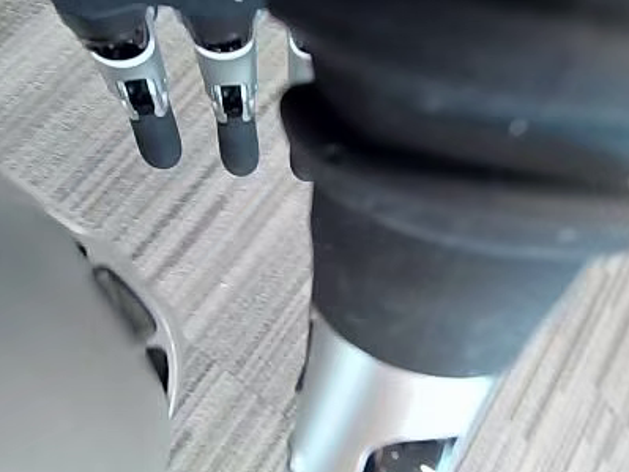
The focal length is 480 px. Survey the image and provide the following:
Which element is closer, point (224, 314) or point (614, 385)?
point (224, 314)

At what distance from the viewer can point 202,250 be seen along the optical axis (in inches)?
24.83

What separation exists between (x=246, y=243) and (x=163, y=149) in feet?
1.493

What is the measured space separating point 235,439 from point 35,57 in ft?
1.761

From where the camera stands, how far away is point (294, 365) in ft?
2.315

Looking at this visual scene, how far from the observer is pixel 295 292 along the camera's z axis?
70.6 centimetres

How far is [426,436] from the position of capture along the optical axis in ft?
0.312

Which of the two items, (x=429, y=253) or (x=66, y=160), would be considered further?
(x=66, y=160)

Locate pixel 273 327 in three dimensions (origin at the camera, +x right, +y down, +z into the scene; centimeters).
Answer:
(-5.9, 13.4, 68.7)

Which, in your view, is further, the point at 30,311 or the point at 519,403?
the point at 519,403

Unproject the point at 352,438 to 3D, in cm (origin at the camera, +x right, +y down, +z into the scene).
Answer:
(0.8, 4.1, 9.5)

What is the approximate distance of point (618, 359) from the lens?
117.6 cm

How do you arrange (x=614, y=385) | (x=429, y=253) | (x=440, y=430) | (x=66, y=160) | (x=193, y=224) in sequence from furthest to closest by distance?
1. (x=614, y=385)
2. (x=193, y=224)
3. (x=66, y=160)
4. (x=440, y=430)
5. (x=429, y=253)

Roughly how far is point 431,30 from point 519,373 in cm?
106.1

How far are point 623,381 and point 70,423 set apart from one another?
4.505 ft

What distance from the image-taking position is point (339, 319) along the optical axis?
6.7 centimetres

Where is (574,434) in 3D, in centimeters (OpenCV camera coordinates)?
(58.9, 45.1, 108.9)

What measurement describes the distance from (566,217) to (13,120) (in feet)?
1.967

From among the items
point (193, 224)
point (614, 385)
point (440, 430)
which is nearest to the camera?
point (440, 430)

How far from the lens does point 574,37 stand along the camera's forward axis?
0.143 feet

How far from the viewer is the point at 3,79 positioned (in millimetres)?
515

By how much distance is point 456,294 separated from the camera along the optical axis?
0.058 metres
